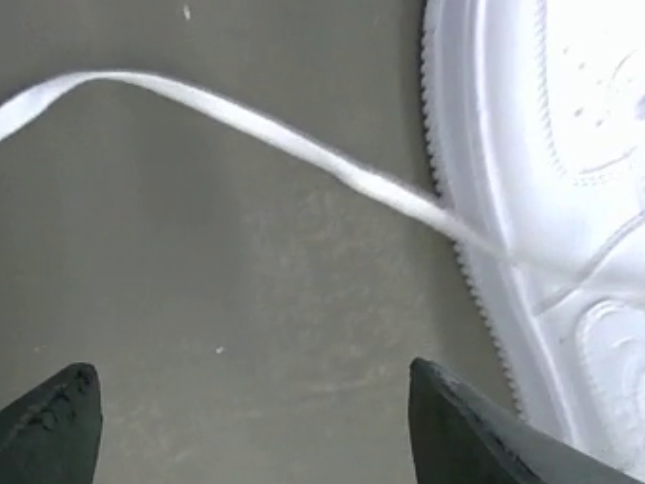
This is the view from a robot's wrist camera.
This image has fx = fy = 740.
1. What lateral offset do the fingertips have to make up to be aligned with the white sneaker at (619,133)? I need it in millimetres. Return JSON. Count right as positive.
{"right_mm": 111}
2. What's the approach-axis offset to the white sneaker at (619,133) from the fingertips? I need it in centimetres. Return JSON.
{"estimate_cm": 9.9}
